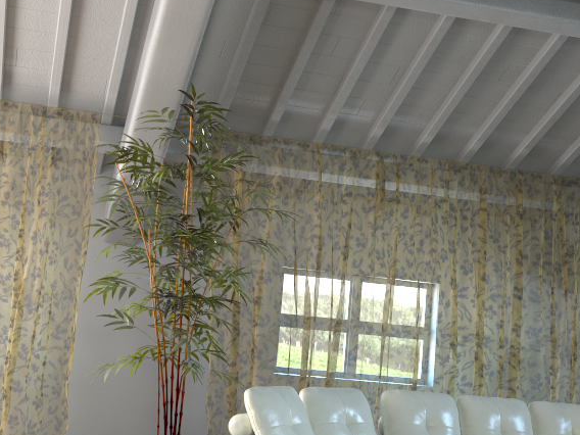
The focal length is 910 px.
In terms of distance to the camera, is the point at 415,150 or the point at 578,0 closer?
the point at 578,0

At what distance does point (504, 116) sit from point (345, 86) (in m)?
1.41

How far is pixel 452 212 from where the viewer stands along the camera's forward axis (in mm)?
13020

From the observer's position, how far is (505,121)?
24.3 feet

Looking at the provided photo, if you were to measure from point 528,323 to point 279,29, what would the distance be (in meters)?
7.82

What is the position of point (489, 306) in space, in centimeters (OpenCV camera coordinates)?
(272, 122, 1273)

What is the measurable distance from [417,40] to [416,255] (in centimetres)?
660

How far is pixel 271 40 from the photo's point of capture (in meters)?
6.43

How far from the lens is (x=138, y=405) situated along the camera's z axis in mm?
7538

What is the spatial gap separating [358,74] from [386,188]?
6135 millimetres

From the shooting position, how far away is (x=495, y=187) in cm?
1287

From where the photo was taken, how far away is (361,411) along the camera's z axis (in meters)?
5.17

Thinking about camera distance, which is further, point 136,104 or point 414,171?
point 414,171

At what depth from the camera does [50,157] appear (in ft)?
42.7

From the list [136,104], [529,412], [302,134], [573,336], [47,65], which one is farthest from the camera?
[573,336]

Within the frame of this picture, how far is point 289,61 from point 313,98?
0.48 m

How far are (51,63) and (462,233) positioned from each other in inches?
306

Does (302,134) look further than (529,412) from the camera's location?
Yes

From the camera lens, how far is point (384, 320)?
21.0m

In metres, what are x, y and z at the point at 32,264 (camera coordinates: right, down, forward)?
(-3.53, 0.65, 12.19)

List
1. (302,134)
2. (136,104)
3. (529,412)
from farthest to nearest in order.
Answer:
(302,134)
(136,104)
(529,412)

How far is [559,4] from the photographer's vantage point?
6.14 metres

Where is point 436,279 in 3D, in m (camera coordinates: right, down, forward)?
(1.99, 0.84, 12.61)
